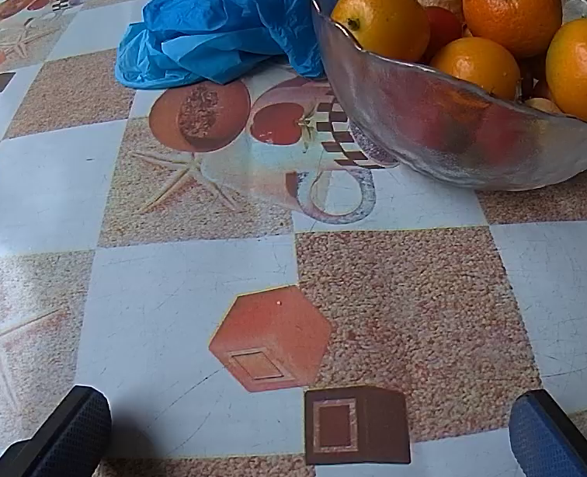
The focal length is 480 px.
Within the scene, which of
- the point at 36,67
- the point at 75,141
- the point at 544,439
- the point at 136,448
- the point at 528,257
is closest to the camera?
the point at 544,439

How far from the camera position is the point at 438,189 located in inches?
6.28

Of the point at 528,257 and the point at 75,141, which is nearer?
the point at 528,257

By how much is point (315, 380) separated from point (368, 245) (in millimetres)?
47

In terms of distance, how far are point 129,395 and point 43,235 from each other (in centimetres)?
7.0

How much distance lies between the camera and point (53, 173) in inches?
6.68

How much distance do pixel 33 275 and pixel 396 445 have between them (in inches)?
4.80

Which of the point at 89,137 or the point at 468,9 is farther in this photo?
the point at 89,137

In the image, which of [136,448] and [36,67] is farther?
[36,67]

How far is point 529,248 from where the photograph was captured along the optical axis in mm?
142

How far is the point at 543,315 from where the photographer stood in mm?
127

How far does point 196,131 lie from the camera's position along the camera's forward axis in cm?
18.0

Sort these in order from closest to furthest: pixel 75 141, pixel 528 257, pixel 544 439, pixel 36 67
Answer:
1. pixel 544 439
2. pixel 528 257
3. pixel 75 141
4. pixel 36 67

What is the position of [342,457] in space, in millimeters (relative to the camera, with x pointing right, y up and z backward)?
(12, -52, -106)

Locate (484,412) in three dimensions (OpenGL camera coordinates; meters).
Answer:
(0.049, -0.045, -0.111)

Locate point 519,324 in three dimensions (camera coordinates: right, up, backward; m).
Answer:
(0.065, -0.025, -0.126)

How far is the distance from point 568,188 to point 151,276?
15.1 centimetres

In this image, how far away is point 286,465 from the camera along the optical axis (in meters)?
0.105

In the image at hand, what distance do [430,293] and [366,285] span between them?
1.9 centimetres

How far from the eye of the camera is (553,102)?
5.77 inches

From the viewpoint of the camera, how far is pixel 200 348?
4.92 inches

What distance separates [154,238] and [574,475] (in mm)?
132

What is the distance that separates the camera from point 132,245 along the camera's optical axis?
0.147 m
